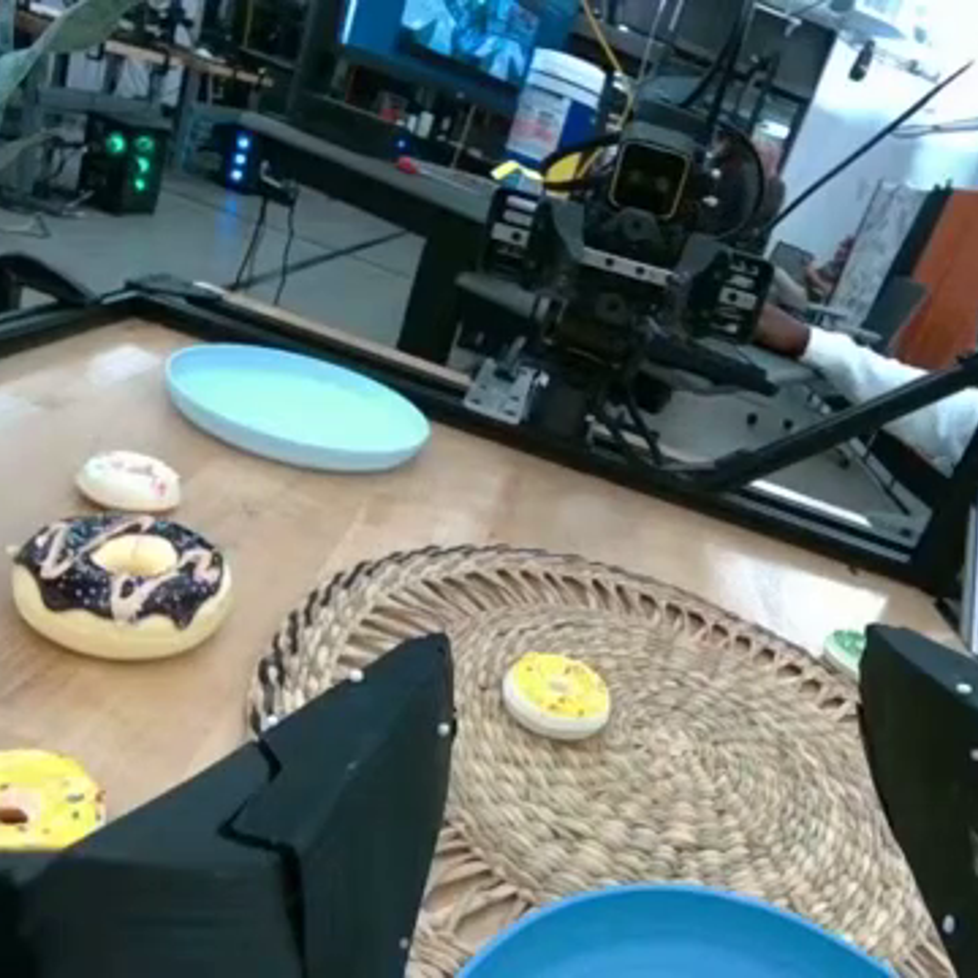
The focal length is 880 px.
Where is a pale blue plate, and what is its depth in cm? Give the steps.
Location: (286, 406)
Opposite edges: (166, 377), (424, 441)
Apparent size = sqrt((424 - 166)**2 + (441 - 377)**2) = 266 px
True size ~ 17.9 cm
Depth = focal length * true size / apparent size = 880 * 17.9 / 266 = 59.2 cm
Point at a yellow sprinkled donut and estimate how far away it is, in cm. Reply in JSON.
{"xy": [14, 800], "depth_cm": 25.6}
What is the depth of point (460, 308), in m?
1.24
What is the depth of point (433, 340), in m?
1.26
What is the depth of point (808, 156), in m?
4.44
